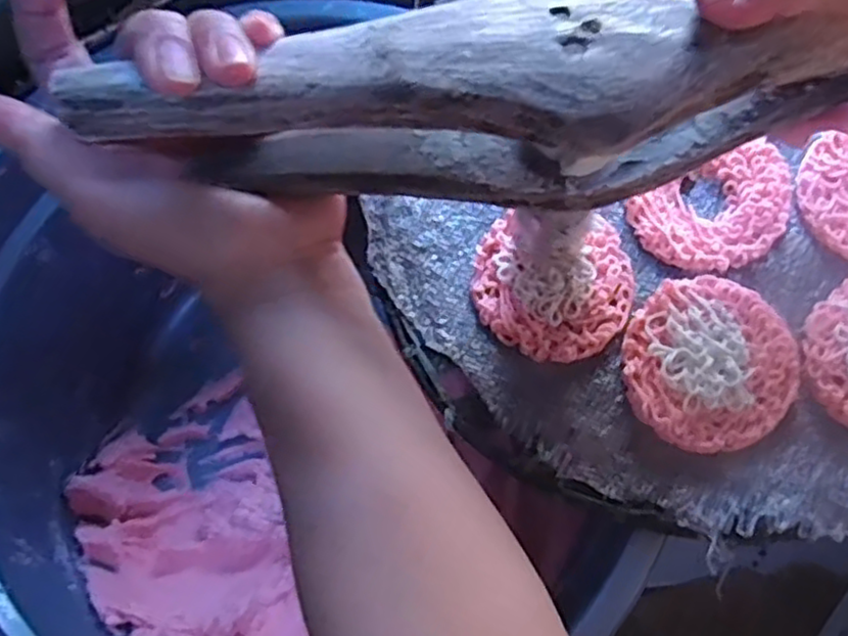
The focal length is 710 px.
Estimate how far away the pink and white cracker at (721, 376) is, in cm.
32.6
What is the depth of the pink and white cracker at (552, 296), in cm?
33.8
